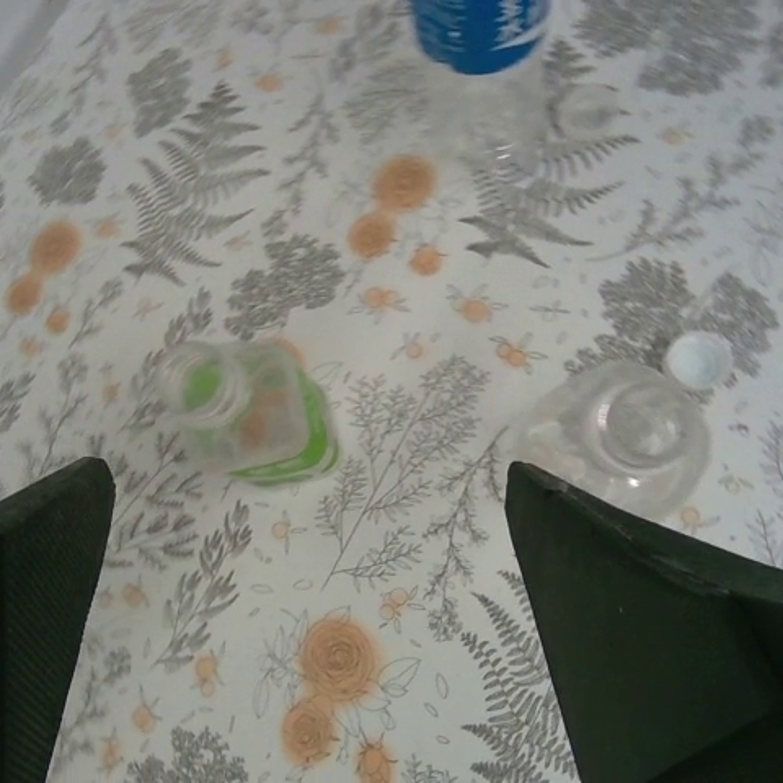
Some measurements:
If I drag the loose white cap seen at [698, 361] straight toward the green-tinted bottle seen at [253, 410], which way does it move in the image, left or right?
left
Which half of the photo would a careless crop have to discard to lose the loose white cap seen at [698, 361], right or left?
right
